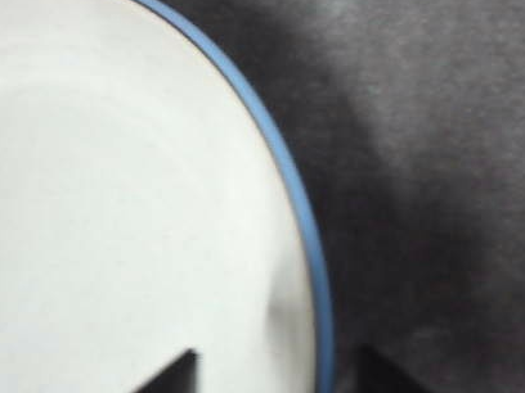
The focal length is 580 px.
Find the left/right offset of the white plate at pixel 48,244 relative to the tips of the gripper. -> 70 millimeters to the left
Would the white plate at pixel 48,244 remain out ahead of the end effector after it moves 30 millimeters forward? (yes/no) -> yes
